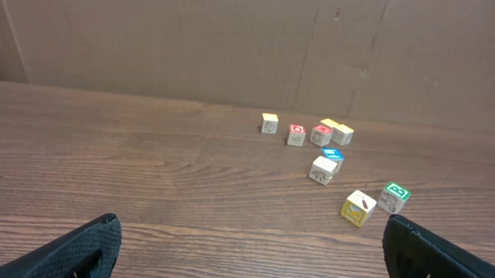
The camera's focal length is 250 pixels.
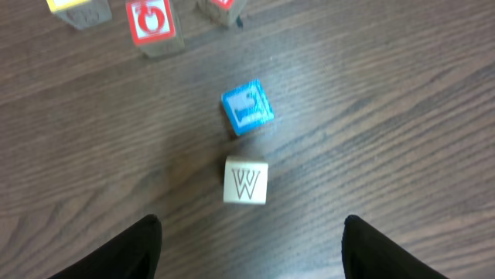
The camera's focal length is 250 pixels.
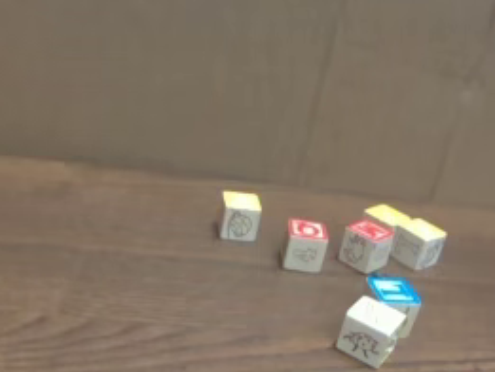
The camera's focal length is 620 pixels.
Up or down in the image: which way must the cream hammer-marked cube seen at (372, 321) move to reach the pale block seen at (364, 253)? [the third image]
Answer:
up
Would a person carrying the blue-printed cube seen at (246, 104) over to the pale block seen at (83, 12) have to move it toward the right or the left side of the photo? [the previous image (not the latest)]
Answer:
left
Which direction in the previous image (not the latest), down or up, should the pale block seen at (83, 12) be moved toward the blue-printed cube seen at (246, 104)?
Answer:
down
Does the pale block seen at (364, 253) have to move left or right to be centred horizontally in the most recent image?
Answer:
left
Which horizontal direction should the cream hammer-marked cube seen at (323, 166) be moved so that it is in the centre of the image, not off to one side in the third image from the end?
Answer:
left
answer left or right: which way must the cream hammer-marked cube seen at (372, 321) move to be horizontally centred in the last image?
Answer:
left
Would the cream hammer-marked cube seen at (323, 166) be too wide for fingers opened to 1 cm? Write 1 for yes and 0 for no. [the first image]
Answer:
1
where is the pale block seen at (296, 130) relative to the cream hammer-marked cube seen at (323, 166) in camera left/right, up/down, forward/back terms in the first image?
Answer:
left 2.4 cm; up 5.9 cm; forward 9.1 cm
